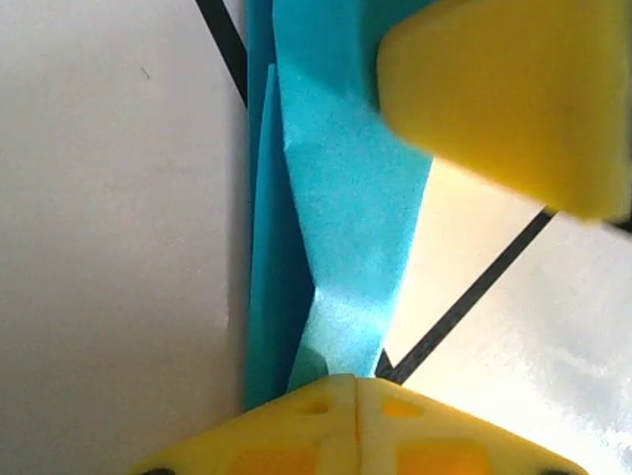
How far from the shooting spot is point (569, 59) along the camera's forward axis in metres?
0.065

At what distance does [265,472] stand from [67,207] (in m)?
0.041

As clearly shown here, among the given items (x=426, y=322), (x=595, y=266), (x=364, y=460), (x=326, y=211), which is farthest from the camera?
(x=595, y=266)

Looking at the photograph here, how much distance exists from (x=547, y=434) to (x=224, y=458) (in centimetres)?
9.7

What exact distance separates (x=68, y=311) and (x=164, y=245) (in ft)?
0.046

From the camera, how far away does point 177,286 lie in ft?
0.263

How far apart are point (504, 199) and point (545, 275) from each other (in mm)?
24

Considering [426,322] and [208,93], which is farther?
[426,322]

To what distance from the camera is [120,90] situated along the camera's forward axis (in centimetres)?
7.3

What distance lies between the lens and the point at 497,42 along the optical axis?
0.234ft

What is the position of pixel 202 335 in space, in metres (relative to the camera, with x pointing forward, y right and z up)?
(0.083, -0.016, -0.014)

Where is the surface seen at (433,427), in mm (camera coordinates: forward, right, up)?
(75, 15, -24)

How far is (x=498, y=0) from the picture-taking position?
0.069m

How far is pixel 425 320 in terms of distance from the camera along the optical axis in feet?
0.362

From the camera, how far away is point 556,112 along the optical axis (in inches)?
2.70

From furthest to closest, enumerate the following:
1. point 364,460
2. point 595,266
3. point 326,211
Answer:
point 595,266, point 326,211, point 364,460

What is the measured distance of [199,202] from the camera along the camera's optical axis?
0.081 m

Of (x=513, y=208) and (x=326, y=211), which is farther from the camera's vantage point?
(x=513, y=208)

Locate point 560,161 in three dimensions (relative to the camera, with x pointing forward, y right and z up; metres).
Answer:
(0.071, 0.030, 0.009)

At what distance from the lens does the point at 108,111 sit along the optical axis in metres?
0.072

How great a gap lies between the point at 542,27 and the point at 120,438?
0.073 meters

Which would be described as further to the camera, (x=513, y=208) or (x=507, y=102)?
(x=513, y=208)

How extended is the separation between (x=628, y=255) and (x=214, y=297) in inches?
4.97
